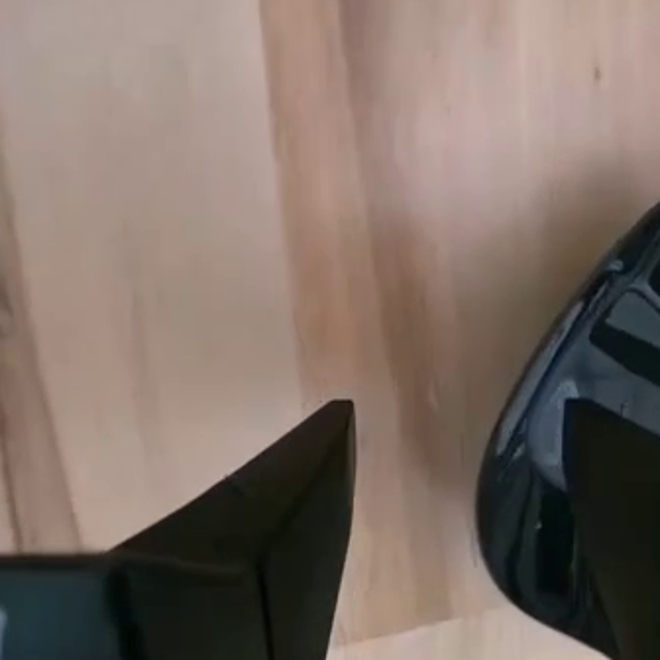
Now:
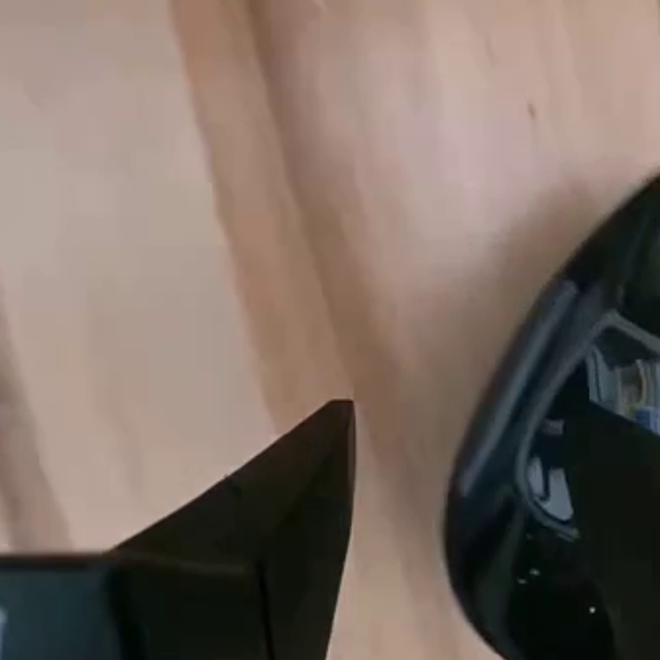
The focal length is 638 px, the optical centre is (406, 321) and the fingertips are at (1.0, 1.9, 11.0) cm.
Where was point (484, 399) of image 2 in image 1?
[532, 355]
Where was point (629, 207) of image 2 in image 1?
out of view
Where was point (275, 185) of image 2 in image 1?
[336, 109]
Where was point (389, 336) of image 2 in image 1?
[427, 281]
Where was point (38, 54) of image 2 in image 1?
out of view
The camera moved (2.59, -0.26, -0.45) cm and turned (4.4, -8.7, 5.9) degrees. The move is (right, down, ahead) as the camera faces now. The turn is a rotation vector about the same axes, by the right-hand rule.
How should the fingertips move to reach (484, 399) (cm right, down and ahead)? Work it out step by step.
In image 1: (532, 355)
Lens distortion: small
Without the rotation = (532, 355) rotated by (-4.4, 8.7, -5.9) degrees = (643, 388)
Parallax in x = 643 - 484 = 159 px
Pixels from centre = 643 - 406 = 237 px
Depth = (focal length × move right - pixels from centre × move ahead) / parallax = (638 × 2.59 - 237 × (-0.45)) / 159 = (1652.42 - (-106.65)) / 159 = 1759.07 / 159 = 11.1 cm
Right of the camera = (x - centre x) × depth / focal length = (484 - 406) × 11.1 / 638 = 1.4 cm
Down from the camera = (y - centre y) × depth / focal length = (399 - 321) × 11.1 / 638 = 1.4 cm
From the fingertips = (right, down, depth) - fingertips = (1.4, 1.4, 11.1) - (1.0, 1.9, 11.0) = (0.4, -0.5, 0.1) cm
Between the fingers? yes
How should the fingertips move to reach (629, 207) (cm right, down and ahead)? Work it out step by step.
In image 1: out of view, so can't triangulate
Estimated depth ≈ 11.1 cm
Right of the camera = (x - centre x) × depth / focal length = (629 - 406) × 11.1 / 638 = 3.9 cm
Down from the camera = (y - centre y) × depth / focal length = (207 - 321) × 11.1 / 638 = -2.0 cm
From the fingertips = (right, down, depth) - fingertips = (3.9, -2.0, 11.1) - (1.0, 1.9, 11.0) = (2.9, -3.9, 0.1) cm
Between the fingers? no
